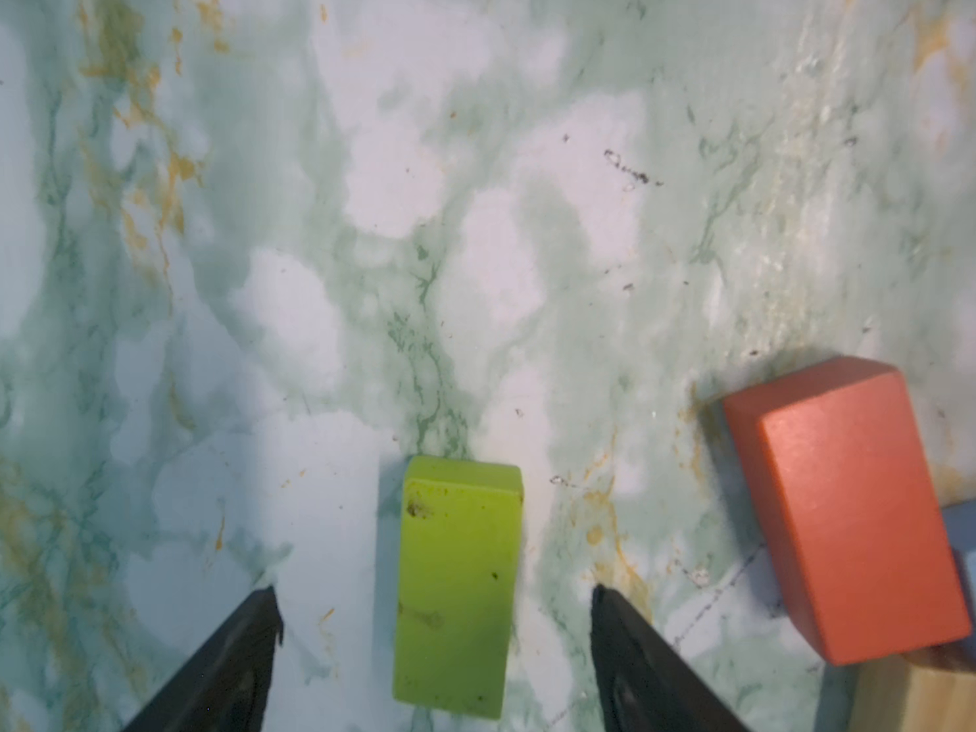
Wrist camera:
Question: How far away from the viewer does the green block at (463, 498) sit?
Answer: ~103 millimeters

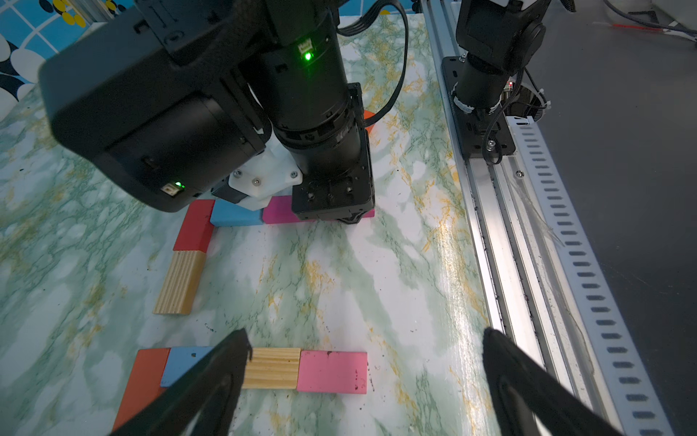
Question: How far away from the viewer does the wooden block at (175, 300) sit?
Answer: ~244 millimeters

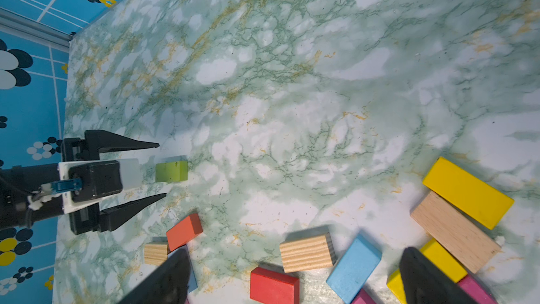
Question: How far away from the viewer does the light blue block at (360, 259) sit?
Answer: ~211 millimeters

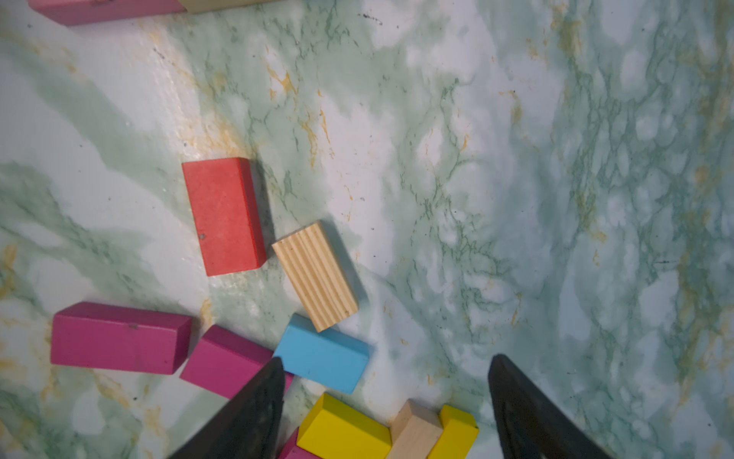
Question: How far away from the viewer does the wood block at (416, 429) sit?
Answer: ~187 millimeters

